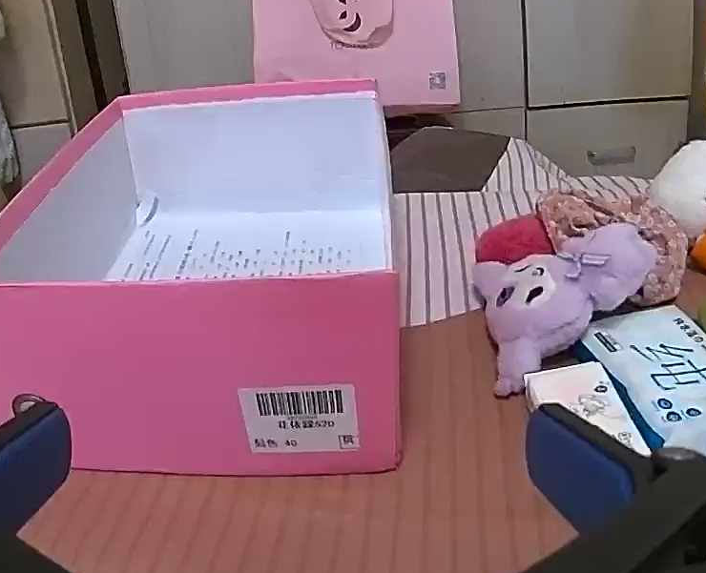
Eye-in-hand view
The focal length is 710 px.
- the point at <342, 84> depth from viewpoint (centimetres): 51
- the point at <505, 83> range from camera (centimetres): 122
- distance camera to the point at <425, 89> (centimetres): 105
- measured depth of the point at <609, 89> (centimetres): 124
